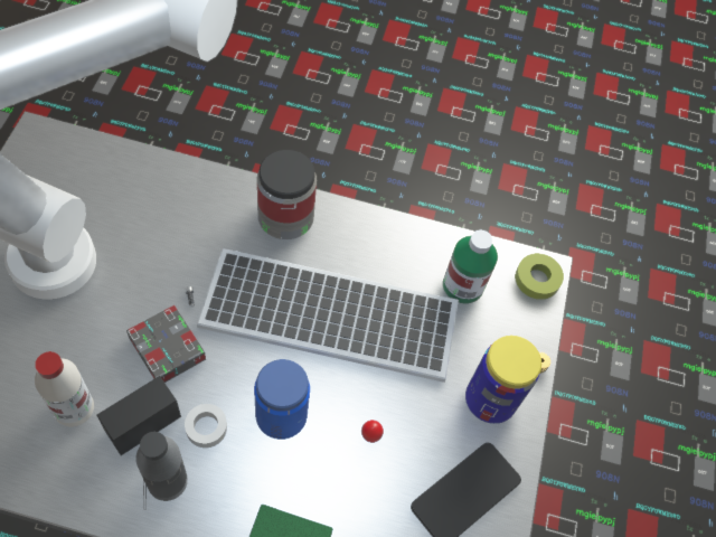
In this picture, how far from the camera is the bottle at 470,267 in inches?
46.1 inches.
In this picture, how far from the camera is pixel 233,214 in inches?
50.9 inches.
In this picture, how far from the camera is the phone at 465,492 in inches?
43.3 inches.
